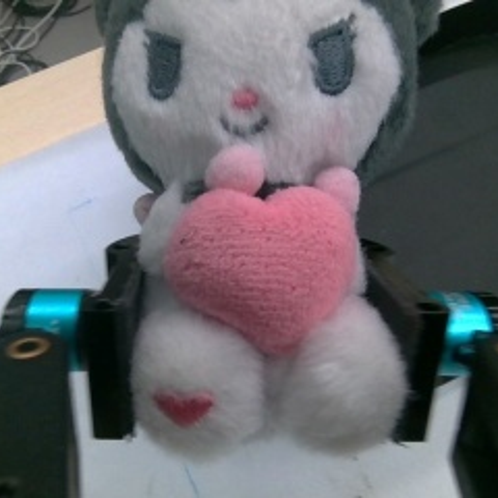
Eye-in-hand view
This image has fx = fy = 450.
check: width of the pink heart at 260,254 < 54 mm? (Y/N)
Y
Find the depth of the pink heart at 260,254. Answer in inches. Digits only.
2.0
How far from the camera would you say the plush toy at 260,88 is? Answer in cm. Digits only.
6.0
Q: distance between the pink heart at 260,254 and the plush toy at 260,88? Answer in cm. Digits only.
2.4
